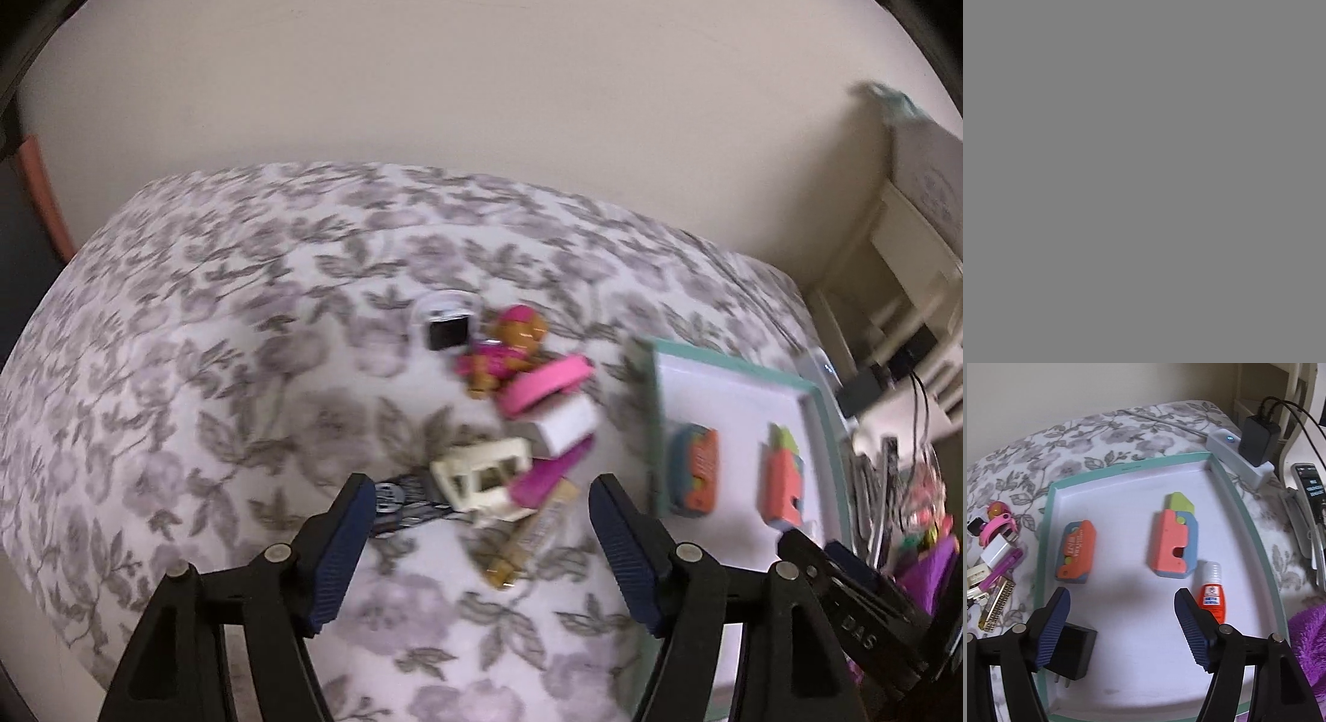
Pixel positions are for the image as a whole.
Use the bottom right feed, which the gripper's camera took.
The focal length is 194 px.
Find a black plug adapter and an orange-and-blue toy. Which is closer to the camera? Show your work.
Black plug adapter: pixel (1073, 652), depth ≈ 14.3 cm
Orange-and-blue toy: pixel (1077, 552), depth ≈ 19.6 cm
Compare the depths: 14.3 < 19.6
Closer: black plug adapter
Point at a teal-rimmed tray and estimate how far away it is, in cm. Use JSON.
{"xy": [1042, 556], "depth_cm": 20.3}
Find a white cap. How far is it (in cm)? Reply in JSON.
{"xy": [1212, 572], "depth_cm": 16.1}
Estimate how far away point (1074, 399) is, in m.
0.370
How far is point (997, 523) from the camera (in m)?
0.218
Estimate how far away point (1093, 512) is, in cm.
24.5
